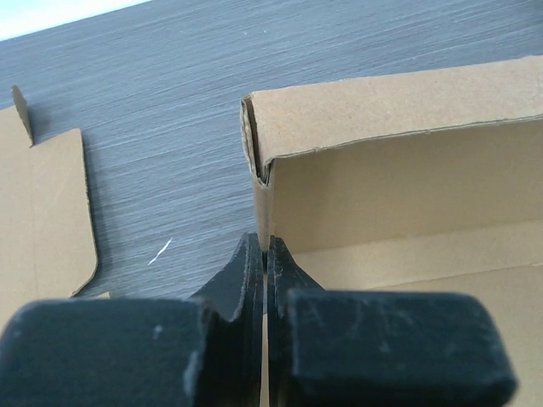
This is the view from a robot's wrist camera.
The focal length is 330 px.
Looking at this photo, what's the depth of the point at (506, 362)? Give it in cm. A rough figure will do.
3

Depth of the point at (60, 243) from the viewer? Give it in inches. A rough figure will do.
10

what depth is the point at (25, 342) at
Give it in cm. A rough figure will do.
3

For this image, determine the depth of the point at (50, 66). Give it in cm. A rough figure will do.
37

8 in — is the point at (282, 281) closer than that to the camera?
yes

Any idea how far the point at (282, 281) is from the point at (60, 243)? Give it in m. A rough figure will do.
0.23

